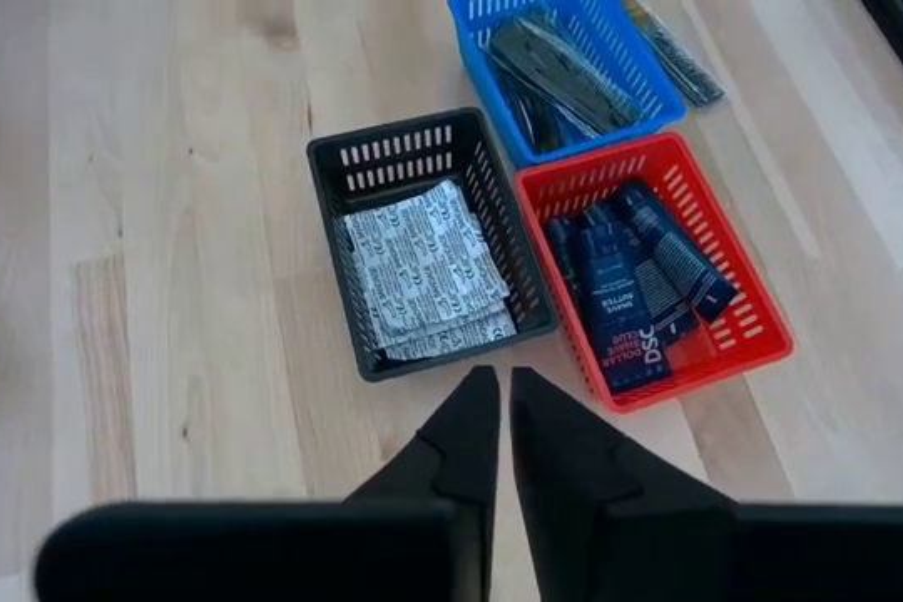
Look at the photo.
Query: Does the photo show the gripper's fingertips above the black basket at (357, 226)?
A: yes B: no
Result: B: no
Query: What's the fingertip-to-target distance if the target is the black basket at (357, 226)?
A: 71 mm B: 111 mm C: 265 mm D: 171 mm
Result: C: 265 mm
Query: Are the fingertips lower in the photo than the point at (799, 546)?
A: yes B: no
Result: B: no
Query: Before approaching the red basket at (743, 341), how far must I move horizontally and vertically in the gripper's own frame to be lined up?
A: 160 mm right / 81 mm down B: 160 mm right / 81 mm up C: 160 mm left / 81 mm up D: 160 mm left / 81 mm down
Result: A: 160 mm right / 81 mm down
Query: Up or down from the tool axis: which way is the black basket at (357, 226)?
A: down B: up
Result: A: down
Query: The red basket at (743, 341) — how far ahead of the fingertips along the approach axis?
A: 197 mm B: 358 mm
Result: A: 197 mm
